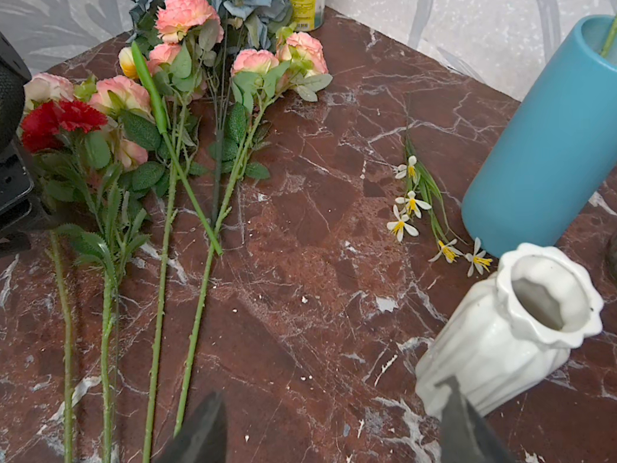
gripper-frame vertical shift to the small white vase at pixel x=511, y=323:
6 centimetres down.
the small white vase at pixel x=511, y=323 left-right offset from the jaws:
9 centimetres to the right.
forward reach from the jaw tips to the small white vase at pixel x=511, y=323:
9 centimetres.
